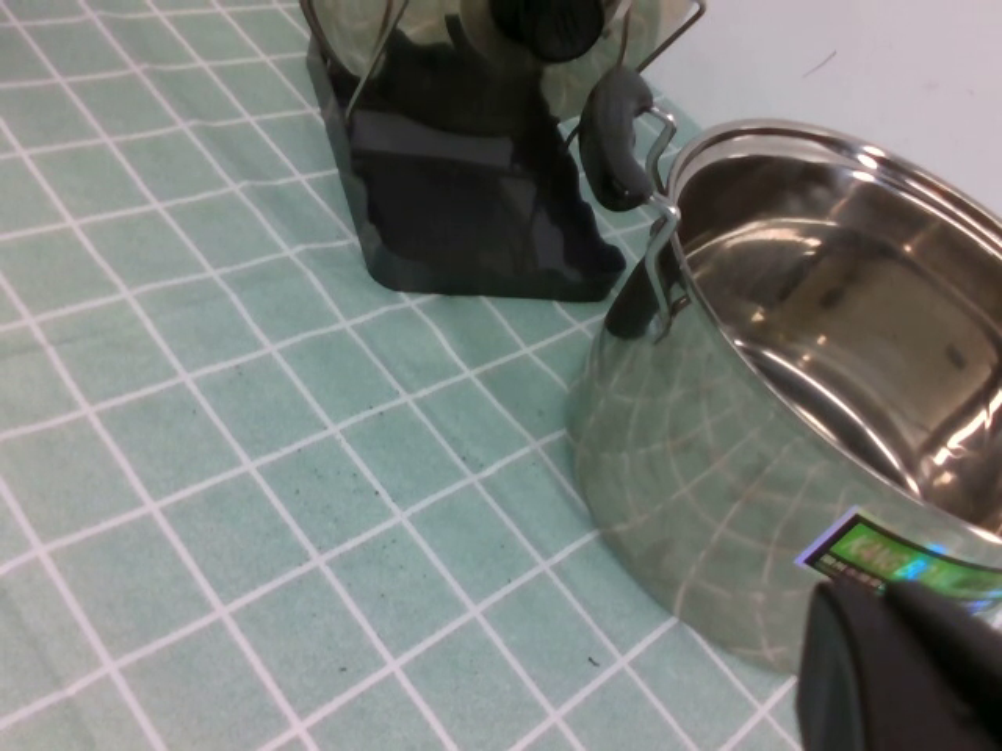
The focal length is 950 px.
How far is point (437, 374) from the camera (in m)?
0.431
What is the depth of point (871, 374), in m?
0.488
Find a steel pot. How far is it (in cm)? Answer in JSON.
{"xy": [708, 413], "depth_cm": 33.9}
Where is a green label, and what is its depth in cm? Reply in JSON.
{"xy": [861, 551], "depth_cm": 32.7}
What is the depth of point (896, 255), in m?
0.464
